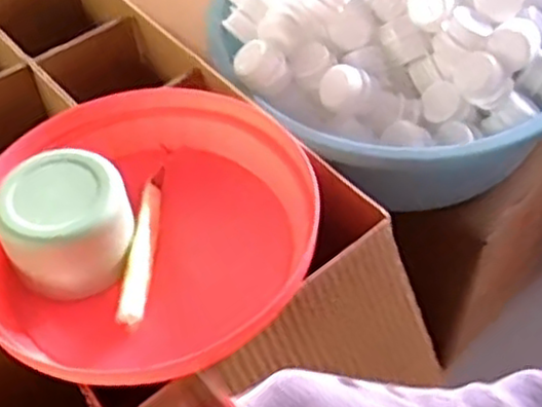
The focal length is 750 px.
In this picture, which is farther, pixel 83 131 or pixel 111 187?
pixel 83 131

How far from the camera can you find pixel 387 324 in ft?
1.811

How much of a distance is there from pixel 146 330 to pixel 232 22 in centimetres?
35.3

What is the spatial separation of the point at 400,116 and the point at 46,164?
13.05 inches

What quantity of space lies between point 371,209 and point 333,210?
35 millimetres

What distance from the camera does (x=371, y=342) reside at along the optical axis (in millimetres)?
544

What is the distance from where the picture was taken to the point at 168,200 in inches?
21.97

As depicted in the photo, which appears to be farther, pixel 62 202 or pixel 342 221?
pixel 342 221

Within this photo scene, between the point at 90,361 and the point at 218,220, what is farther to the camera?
the point at 218,220

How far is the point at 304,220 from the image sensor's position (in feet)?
1.694

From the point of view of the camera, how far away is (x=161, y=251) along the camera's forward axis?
0.533 meters

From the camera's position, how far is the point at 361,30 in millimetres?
721

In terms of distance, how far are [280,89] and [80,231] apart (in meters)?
0.275

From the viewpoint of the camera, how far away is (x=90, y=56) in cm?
73.9

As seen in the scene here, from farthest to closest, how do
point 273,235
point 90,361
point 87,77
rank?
point 87,77 > point 273,235 > point 90,361

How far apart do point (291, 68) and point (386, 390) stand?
19.26 inches

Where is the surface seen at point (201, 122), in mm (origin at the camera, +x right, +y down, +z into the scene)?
(-52, -61, 569)

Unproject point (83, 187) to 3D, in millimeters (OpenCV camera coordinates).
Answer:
(-123, -10, 494)

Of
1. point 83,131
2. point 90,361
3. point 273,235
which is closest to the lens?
point 90,361

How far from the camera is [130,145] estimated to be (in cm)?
58.7

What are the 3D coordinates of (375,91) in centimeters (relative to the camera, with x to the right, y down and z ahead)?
(9.4, -10.0, 67.0)

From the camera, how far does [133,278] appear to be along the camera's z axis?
1.625ft

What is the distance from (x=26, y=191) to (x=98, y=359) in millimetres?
118
